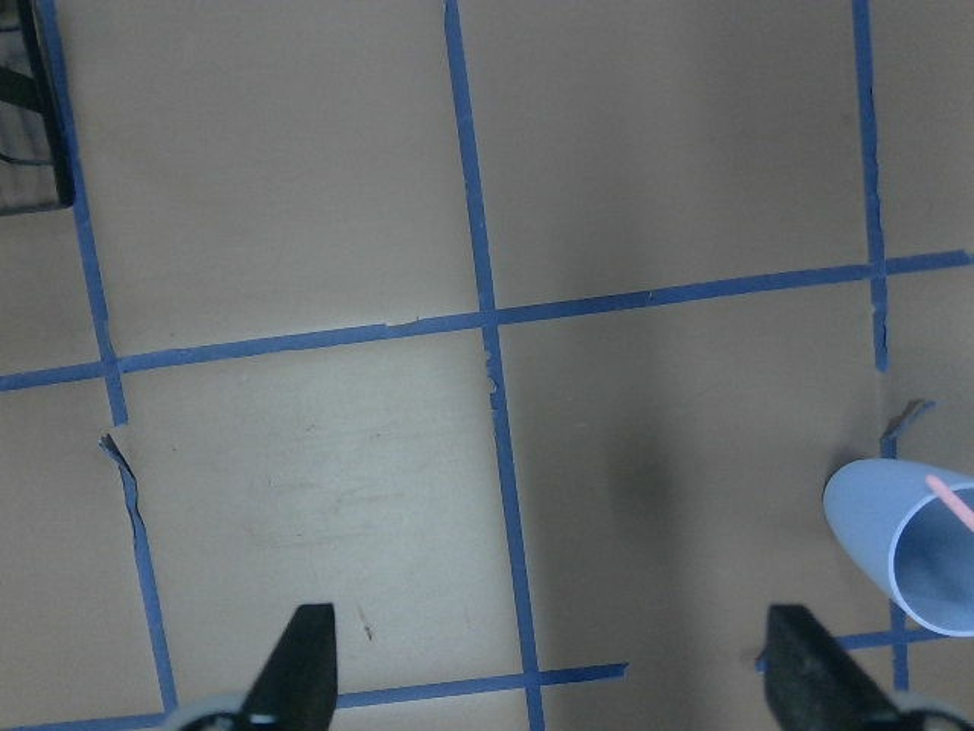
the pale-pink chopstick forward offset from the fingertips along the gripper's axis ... 0.193m
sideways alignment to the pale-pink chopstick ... right 0.209m
